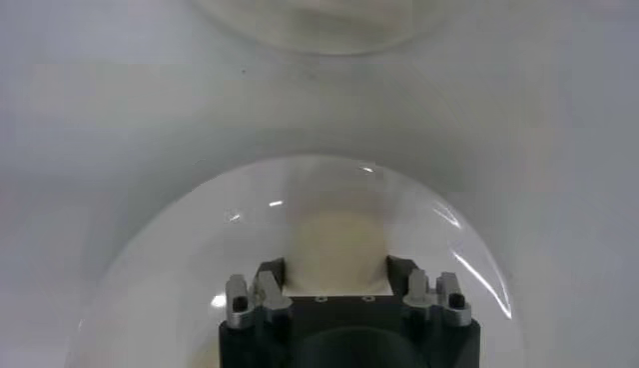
- How far into the scene is pixel (356, 177), counting from the camera?
- 9.1 inches or so.
- Pixel (78, 305) is it farther from camera than pixel (526, 166)?
- No.
- Could you tell me how far apart pixel (66, 120) and pixel (78, 305) really are?
- Around 4.9 inches.
- Pixel (95, 44) is how far from the camera?
- Close to 8.8 inches.
- Check whether the distance from the camera to pixel (432, 99) exceeds 6 inches.
- Yes.
- From where this photo was taken, how far away is pixel (30, 283)?
- 8.4 inches from the camera.
